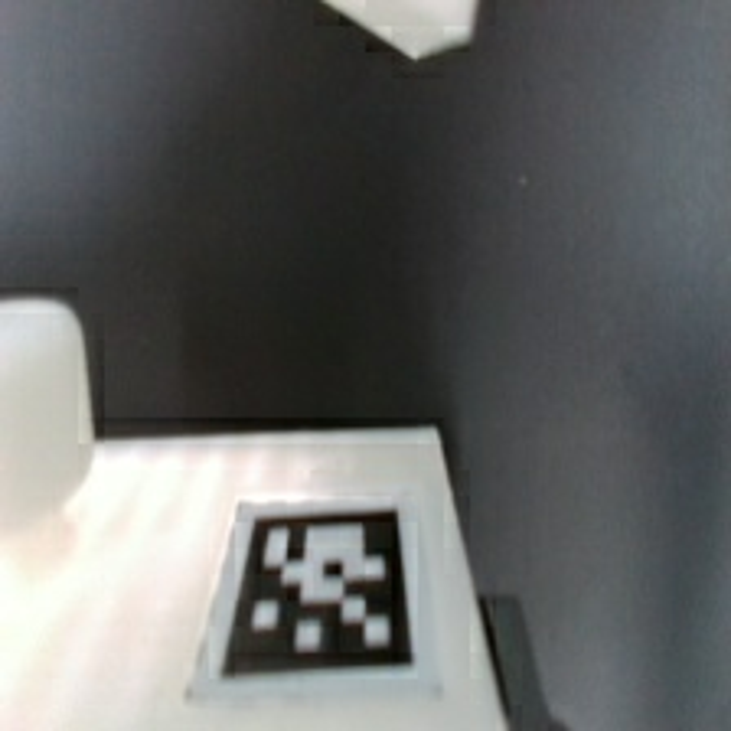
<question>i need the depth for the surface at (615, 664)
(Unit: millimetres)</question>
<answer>Looks like 96 millimetres.</answer>
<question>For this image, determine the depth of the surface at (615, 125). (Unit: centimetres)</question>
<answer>That's 8.0 centimetres.</answer>
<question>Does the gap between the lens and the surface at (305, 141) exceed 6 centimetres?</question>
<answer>yes</answer>
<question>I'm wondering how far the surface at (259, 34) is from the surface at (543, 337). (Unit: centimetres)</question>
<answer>Around 5.3 centimetres.</answer>
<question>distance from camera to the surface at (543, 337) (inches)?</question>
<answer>I'd estimate 3.4 inches.</answer>
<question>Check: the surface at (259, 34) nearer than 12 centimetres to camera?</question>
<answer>yes</answer>
